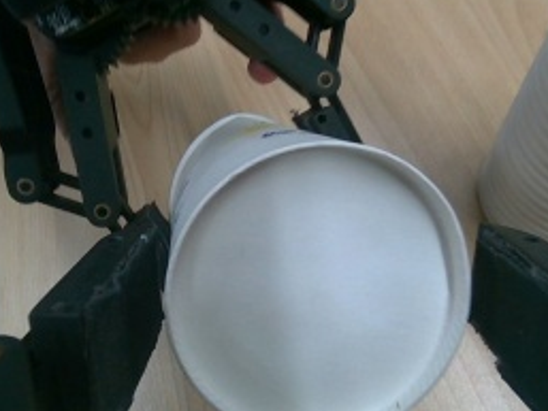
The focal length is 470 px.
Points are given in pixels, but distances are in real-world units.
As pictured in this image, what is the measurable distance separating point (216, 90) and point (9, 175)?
16.6cm

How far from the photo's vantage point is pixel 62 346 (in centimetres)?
6.3

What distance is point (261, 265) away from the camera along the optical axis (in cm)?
7.8

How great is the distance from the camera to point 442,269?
80 mm

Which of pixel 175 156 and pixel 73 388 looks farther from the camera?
pixel 175 156

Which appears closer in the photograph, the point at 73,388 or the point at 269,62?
the point at 73,388

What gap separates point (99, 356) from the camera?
6.5 centimetres

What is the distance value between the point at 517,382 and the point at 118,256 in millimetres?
72

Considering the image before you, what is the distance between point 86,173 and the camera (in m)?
0.137

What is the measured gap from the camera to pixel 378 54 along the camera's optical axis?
27.8 cm

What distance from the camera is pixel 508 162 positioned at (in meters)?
0.188

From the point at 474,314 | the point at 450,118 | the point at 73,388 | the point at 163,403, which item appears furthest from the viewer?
the point at 450,118

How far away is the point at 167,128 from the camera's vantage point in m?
0.275

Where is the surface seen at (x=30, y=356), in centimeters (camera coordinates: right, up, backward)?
(-3.4, -2.1, -6.3)

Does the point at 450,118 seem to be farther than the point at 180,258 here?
Yes

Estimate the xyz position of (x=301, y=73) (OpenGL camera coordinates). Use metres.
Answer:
(0.008, 0.039, -0.139)

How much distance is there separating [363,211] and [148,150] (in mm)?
213

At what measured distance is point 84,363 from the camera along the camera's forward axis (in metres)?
0.063

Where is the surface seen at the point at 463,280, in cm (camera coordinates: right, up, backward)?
(3.3, -1.3, -8.0)

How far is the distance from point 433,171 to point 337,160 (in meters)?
0.173

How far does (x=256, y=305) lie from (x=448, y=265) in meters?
0.034

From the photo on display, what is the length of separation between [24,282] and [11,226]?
0.122 ft

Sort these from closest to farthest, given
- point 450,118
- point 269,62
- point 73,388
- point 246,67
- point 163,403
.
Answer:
point 73,388
point 269,62
point 163,403
point 450,118
point 246,67
